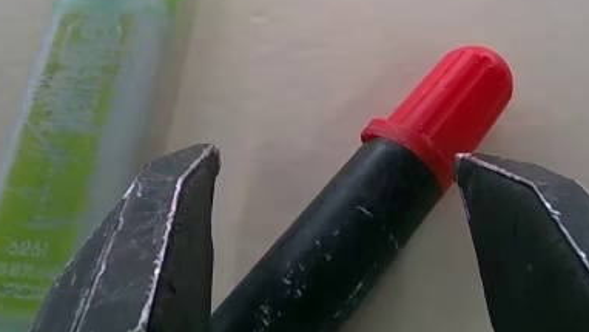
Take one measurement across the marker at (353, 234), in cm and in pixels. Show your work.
Actual size: about 1.7 cm
Edges: (313, 201), (389, 263)
Size in the image = sqrt((389 - 313)^2 + (263 - 201)^2) = 98 px
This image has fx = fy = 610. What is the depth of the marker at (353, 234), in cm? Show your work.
Distance from the camera = focal length * actual size / size in the image = 610 * 1.7 / 98 = 10.6 cm
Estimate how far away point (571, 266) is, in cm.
6.6
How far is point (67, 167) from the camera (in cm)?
11.3
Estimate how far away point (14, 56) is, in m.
0.14
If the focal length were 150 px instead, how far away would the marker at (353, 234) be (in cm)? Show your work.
Distance from the camera = focal length * actual size / size in the image = 150 * 1.7 / 98 = 2.6 cm
